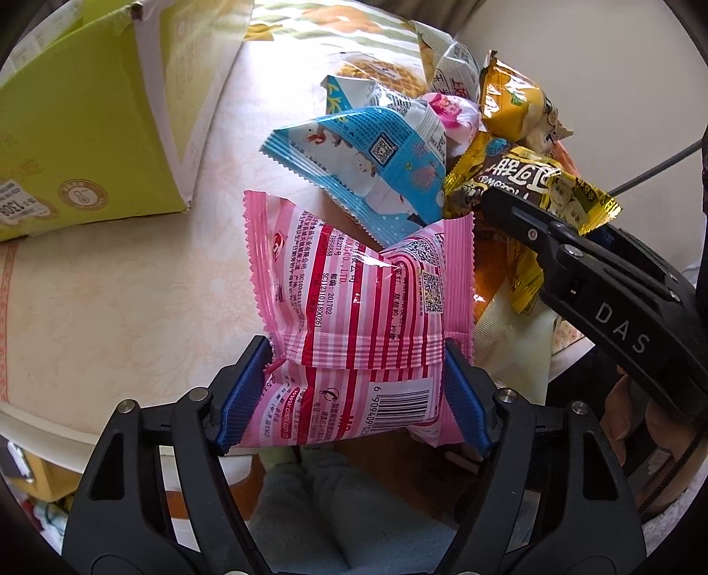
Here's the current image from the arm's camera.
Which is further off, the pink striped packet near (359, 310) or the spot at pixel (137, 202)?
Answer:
the spot at pixel (137, 202)
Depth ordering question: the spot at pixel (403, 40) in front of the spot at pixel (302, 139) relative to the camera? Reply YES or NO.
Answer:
NO
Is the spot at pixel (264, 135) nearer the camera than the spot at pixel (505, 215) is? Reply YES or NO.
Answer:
NO
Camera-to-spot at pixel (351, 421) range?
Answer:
~0.086 meters
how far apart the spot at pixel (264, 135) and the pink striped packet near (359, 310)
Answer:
~0.160 meters
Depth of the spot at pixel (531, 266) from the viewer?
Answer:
~0.113 meters
